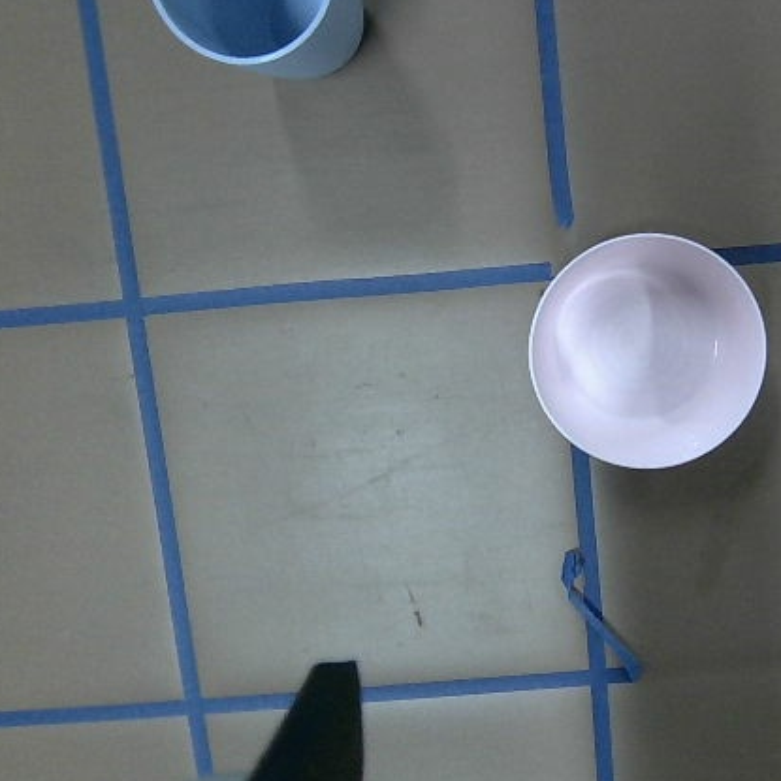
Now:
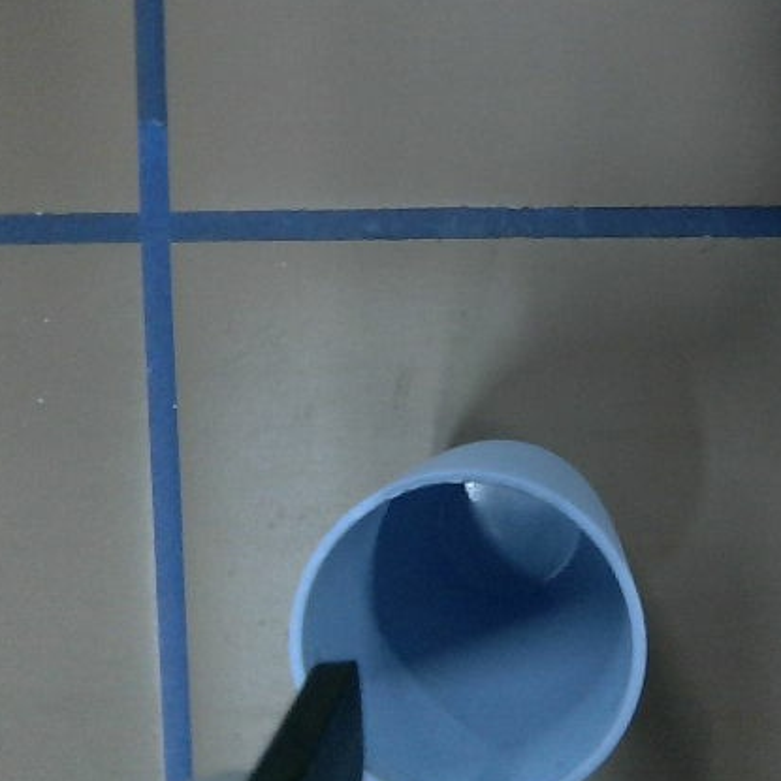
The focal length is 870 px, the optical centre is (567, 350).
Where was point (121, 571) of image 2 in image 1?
[67, 83]
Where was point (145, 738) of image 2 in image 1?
[95, 197]
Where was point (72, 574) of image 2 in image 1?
[36, 89]
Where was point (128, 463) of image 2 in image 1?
[64, 9]
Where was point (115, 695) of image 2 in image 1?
[73, 169]
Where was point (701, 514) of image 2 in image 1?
[435, 11]
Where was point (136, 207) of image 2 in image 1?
out of view
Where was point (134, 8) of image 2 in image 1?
out of view
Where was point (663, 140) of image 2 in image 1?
out of view
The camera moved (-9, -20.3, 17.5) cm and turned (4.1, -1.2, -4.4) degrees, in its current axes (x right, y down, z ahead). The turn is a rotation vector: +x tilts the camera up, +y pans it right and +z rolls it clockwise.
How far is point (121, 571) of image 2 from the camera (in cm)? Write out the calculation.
In image 1: (67, 83)
Lens distortion: small
Without the rotation = (67, 83) rotated by (-4.1, 1.2, 4.4) degrees = (120, 117)
Disparity in y = 117 - 571 = -454 px
Pixels from centre = 117 - 350 = -233 px
Depth = (focal length * move down - pixels from centre * move ahead) / disparity = (870 * (-20.3) - (-233) * 17.5) / (-454) = (-17661 - (-4077.5)) / (-454) = -13583.5 / (-454) = 29.9 cm
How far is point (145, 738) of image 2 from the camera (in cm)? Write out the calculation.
In image 1: (95, 197)
Lens distortion: small
Without the rotation = (95, 197) rotated by (-4.1, 1.2, 4.4) degrees = (134, 228)
Disparity in y = 228 - 738 = -510 px
Pixels from centre = 228 - 350 = -122 px
Depth = (focal length * move down - pixels from centre * move ahead) / disparity = (870 * (-20.3) - (-122) * 17.5) / (-510) = (-17661 - (-2135)) / (-510) = -15526 / (-510) = 30.4 cm
